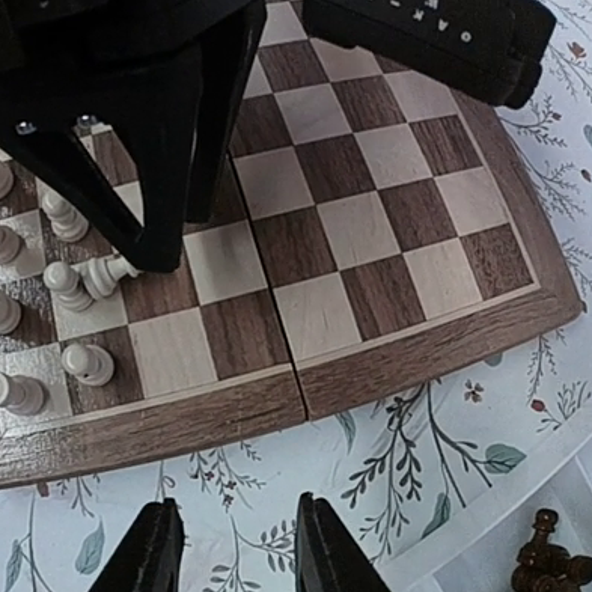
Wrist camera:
- Can you see if the small cream wooden pawn @ (86,363) is left of the fingertips? Yes or no?
= Yes
- Along the approach axis only, how far from the fingertips to the small cream wooden pawn @ (86,363) (millimeters)? Just the number.
= 84
- Straight-line distance, gripper fingertips to the board @ (374,253) (millimeters)? Just the number.
= 142
